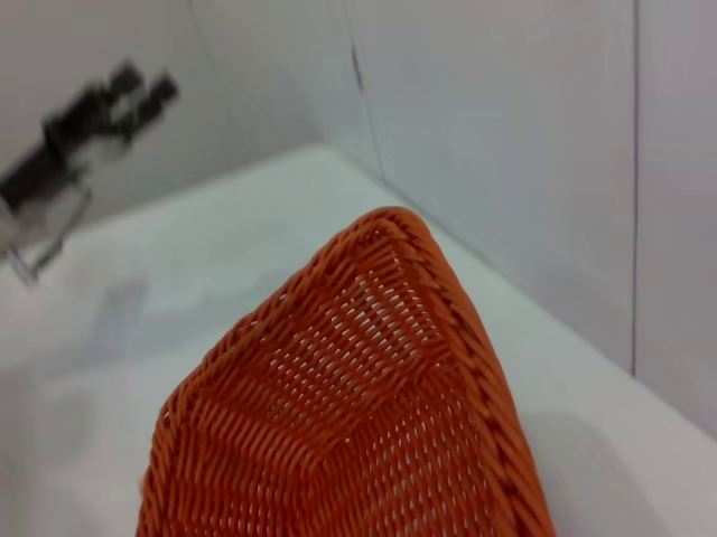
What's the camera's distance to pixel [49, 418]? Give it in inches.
24.4 in

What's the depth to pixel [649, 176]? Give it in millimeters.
368 mm

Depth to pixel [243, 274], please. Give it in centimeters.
73.5 cm

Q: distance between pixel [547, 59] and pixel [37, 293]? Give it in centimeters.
65.1 cm

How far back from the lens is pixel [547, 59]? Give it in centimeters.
40.8 cm

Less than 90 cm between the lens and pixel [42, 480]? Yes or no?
yes

